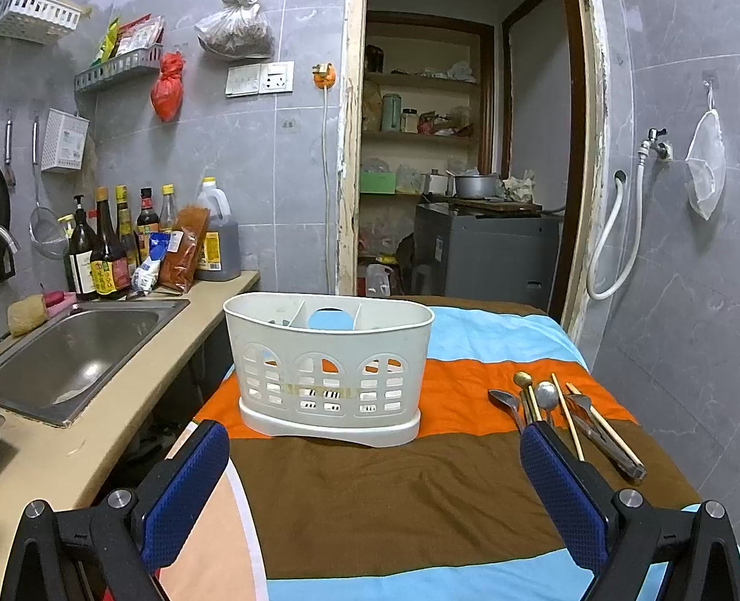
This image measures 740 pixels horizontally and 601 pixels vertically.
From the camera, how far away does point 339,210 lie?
868 mm

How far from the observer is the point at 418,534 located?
0.222 metres

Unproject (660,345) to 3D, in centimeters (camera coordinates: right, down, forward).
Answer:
(78.7, 10.8, 71.2)

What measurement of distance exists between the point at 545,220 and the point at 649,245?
0.550m

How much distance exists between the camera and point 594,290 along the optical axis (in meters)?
0.944

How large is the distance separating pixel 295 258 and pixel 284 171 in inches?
8.90

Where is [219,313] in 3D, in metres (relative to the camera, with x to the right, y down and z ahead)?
(-0.285, 0.021, 0.627)

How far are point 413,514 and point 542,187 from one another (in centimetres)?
160.4

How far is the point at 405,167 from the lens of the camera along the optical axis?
212.3cm

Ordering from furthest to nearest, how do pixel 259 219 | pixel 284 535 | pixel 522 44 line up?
pixel 522 44 → pixel 259 219 → pixel 284 535

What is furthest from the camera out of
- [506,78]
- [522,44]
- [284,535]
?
[506,78]

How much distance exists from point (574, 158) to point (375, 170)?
1291 millimetres

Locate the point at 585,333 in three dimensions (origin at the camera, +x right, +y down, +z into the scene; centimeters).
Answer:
(70.1, 9.9, 99.5)

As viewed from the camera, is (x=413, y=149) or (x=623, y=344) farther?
(x=413, y=149)

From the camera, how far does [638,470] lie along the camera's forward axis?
236 millimetres

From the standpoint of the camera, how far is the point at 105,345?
2.112 ft

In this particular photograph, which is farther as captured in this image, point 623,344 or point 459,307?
point 623,344

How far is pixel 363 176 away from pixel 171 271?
142.8 centimetres

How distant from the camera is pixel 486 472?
0.930ft

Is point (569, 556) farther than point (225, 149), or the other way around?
point (225, 149)

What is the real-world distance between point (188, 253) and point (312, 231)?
31.3cm

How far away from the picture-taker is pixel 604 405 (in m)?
0.380

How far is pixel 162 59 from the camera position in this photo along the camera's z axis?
63.5 cm
